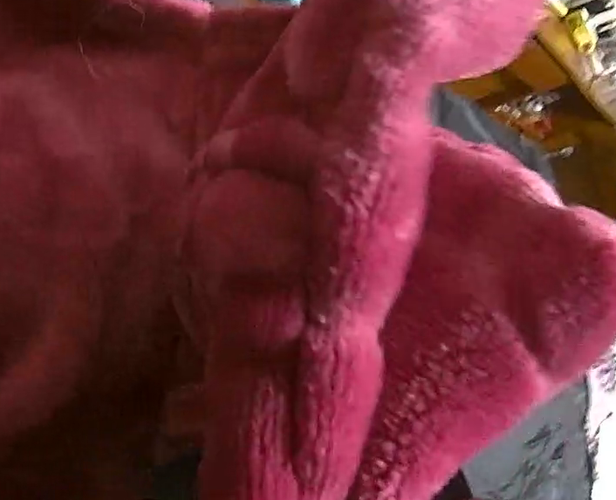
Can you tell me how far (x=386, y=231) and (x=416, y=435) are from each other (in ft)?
0.106

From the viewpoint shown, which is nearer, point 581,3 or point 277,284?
point 277,284

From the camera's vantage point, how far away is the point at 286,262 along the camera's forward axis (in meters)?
0.077

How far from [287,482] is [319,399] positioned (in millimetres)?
14

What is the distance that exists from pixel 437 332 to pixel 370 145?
0.102 feet

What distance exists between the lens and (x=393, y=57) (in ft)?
0.242

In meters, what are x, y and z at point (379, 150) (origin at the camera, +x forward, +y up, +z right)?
(0.074, 0.014, 0.010)

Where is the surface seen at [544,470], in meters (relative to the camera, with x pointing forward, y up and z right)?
(0.492, -0.230, 0.248)

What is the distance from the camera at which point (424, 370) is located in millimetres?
81

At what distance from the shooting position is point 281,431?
0.075 meters

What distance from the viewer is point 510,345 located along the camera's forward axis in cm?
7.8

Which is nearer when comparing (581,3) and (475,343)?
(475,343)

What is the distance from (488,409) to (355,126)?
4.8cm

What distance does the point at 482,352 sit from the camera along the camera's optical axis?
79 millimetres

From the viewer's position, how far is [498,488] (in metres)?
0.413

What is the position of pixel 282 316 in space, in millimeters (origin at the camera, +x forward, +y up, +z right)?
(76, -9, -4)

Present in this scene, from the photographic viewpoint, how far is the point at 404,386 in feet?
0.266

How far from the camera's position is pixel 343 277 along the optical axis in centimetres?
7.4

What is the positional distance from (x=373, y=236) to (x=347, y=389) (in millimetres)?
22
